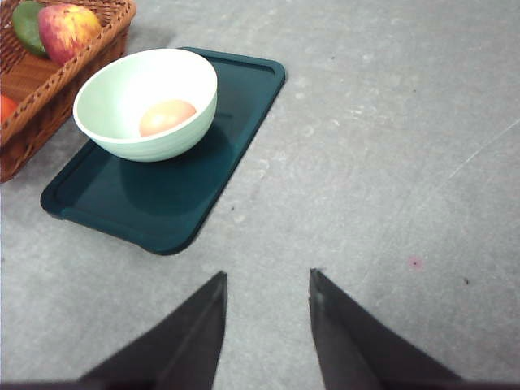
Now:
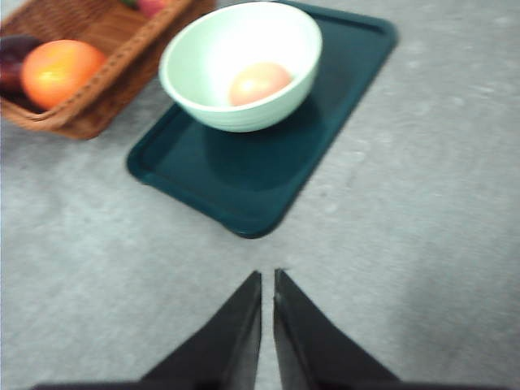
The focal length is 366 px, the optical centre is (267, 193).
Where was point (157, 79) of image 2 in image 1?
[71, 121]
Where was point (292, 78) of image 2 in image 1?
[195, 110]
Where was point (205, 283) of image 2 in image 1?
[127, 302]
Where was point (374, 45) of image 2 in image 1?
[266, 81]
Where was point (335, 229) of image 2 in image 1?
[244, 236]
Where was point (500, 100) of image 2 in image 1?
[368, 119]
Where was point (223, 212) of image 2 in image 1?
[140, 234]
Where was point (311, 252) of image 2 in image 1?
[224, 259]
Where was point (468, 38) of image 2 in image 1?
[341, 73]
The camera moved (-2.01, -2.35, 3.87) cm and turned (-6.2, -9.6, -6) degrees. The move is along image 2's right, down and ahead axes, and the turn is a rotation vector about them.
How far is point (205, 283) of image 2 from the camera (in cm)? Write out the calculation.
Match in image 1: (127, 302)
Lens distortion: small
Corrected for the turn = (127, 302) rotated by (6.2, 9.6, 6) degrees = (188, 245)
Disparity in y = 245 − 283 = -38 px
Pixels from centre = 245 − 193 = 52 px
Depth = (focal length × move down − pixels from centre × move ahead) ÷ disparity = (366 × (-2.35) − 52 × 3.87) ÷ (-38) = (-860.1 − 201.24) ÷ (-38) = -1061.34 ÷ (-38) = 27.9 cm
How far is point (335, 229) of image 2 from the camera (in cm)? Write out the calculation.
Match in image 1: (244, 236)
Lens distortion: small
Corrected for the turn = (244, 236) rotated by (6.2, 9.6, 6) degrees = (303, 197)
Disparity in x = 303 − 335 = -32 px
Pixels from centre = 303 − 267 = 36 px
Depth = (focal length × move right − pixels from centre × move ahead) ÷ disparity = (366 × (-2.01) − 36 × 3.87) ÷ (-32) = (-735.66 − 139.32) ÷ (-32) = -874.98 ÷ (-32) = 27.3 cm
